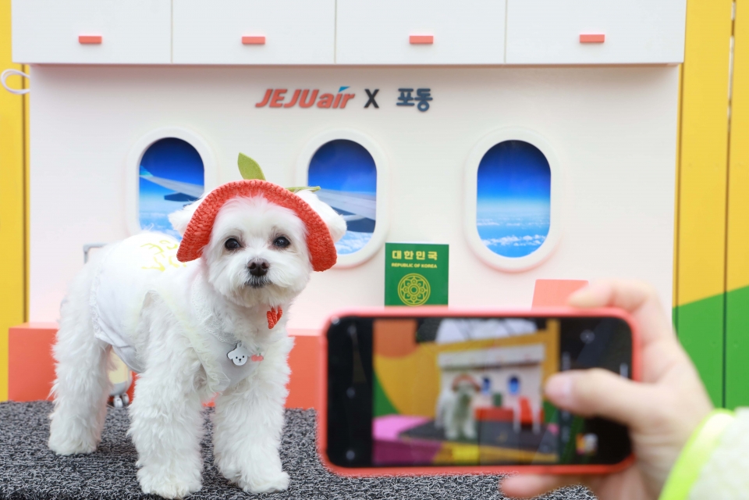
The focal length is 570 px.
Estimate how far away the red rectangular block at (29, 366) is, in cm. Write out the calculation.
Opposite edges: (32, 324), (32, 400)
True span ≈ 37.6 cm
Span in the image = 400 - 324 = 76 px
Depth = focal length × true span / span in the image = 570 × 37.6 / 76 = 282.0 cm
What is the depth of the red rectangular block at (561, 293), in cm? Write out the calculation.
Opposite edges: (535, 284), (587, 284)
True span ≈ 17.7 cm
Span in the image = 587 - 535 = 52 px
Depth = focal length × true span / span in the image = 570 × 17.7 / 52 = 194.0 cm
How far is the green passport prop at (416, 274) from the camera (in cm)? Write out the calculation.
Opposite edges: (384, 274), (448, 274)
True span ≈ 30.5 cm
Span in the image = 448 - 384 = 64 px
Depth = focal length × true span / span in the image = 570 × 30.5 / 64 = 271.6 cm
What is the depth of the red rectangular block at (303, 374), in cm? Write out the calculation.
Opposite edges: (305, 331), (302, 408)
True span ≈ 37.0 cm
Span in the image = √((305 - 302)² + (408 - 331)²) = 77 px
Depth = focal length × true span / span in the image = 570 × 37.0 / 77 = 273.9 cm
